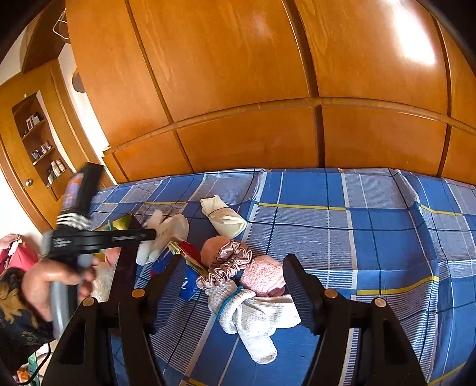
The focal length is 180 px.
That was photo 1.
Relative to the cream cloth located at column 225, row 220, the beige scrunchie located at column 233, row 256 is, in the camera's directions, 1.4 centimeters right, 3.6 centimeters down and 9.3 centimeters back.
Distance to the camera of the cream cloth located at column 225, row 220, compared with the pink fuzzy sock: farther.
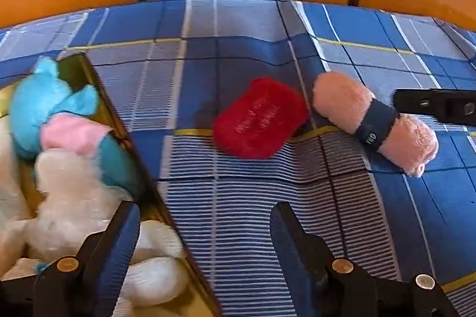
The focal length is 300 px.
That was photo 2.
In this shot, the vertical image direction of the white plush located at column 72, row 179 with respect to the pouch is down.
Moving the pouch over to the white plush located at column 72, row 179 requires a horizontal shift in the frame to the left.
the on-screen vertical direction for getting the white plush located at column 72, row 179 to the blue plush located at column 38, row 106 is up
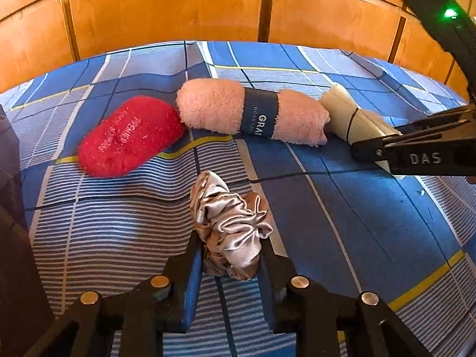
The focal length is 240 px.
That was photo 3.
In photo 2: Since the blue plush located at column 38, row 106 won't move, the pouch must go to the left in the image to meet it.
